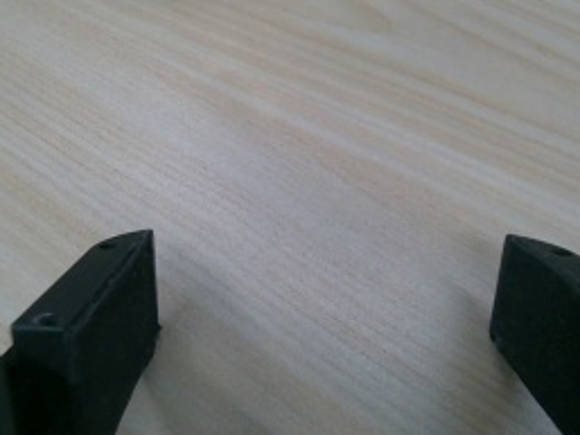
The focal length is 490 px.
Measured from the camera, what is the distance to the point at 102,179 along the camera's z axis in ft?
0.404

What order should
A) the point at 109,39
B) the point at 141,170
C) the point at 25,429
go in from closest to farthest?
the point at 25,429
the point at 141,170
the point at 109,39

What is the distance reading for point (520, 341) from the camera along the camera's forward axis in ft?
0.270

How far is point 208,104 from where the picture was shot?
0.136m

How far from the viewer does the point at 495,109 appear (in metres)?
0.138

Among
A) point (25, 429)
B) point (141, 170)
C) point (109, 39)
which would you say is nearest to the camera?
point (25, 429)

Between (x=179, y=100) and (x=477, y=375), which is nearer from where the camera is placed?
(x=477, y=375)

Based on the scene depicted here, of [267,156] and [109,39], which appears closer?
[267,156]

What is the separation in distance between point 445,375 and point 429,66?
89mm

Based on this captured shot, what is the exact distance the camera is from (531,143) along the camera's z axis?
0.434 feet

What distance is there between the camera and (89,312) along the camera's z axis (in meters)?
0.063

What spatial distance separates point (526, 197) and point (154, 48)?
0.112m

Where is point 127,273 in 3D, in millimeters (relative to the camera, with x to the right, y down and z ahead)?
(-25, 9, 75)

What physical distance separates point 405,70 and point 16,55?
0.380ft

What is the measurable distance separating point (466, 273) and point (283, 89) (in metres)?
0.070

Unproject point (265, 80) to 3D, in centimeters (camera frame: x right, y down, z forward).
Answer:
(-0.7, -4.0, 14.2)

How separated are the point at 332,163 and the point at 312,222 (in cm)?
1.8

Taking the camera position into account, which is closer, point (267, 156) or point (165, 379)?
point (165, 379)

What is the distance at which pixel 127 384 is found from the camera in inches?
2.96

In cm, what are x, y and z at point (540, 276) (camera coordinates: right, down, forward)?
(3.9, 0.9, 7.8)

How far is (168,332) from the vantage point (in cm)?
10.4

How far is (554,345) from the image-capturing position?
0.074 m
